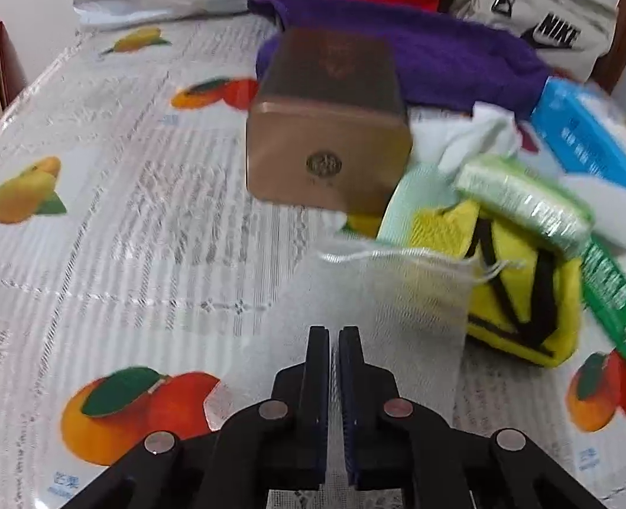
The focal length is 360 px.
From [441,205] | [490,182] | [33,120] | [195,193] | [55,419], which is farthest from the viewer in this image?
[33,120]

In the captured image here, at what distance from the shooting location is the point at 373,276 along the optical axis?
0.159 m

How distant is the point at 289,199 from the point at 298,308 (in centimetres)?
7.1

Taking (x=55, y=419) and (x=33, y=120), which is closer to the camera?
(x=55, y=419)

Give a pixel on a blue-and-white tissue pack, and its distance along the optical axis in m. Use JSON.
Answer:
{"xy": [597, 142], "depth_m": 0.223}

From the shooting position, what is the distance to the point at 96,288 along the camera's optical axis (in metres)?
0.157

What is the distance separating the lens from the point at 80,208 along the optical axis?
0.183 m

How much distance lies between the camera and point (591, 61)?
0.424m

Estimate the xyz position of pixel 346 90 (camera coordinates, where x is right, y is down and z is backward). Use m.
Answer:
(0.016, -0.082, -0.170)

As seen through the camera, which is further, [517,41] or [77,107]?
[517,41]

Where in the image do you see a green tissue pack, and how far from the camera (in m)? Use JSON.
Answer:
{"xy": [525, 201], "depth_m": 0.145}

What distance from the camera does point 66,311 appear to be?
0.485ft

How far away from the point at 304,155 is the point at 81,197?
0.455 feet

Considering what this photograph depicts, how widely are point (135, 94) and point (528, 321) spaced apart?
0.320m

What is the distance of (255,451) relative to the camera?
0.064m

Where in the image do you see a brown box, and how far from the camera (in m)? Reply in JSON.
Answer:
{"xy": [330, 129], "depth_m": 0.162}

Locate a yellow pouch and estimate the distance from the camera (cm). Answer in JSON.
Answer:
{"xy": [521, 307], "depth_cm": 15.4}

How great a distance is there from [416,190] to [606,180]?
0.628 ft

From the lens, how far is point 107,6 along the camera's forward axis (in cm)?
31.9

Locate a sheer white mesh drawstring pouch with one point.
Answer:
[396,300]

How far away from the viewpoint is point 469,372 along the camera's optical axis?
0.155m

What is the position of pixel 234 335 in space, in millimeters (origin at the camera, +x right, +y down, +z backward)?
(-35, 36, -154)
